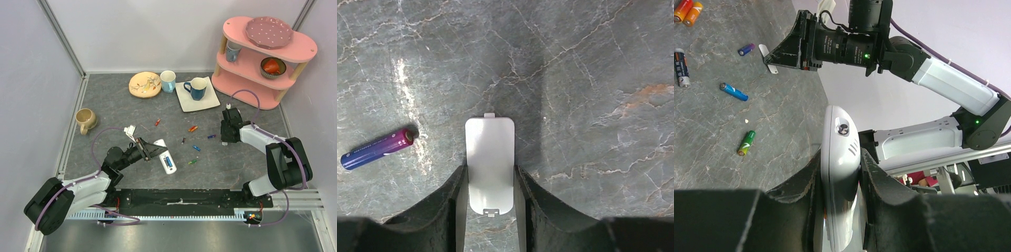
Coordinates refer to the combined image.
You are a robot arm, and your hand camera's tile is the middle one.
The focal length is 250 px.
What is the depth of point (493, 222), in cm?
16.8
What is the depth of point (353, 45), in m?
0.125
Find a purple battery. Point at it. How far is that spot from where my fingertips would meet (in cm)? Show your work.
Where the fingertips would meet: pixel (490, 171), depth ≈ 14.9 cm
Purple battery: pixel (377, 148), depth ≈ 13.8 cm
Ahead = object depth − fingertip depth = 13.8 − 14.9 = -1.1 cm
Right of the fingertips ≈ -6.2 cm
Down from the fingertips ≈ -1.3 cm
Total distance = √(ahead² + right² + down²) = √((-1.1)² + (-6.2)² + (-1.3)²) = 6.4 cm
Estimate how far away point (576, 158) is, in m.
0.148
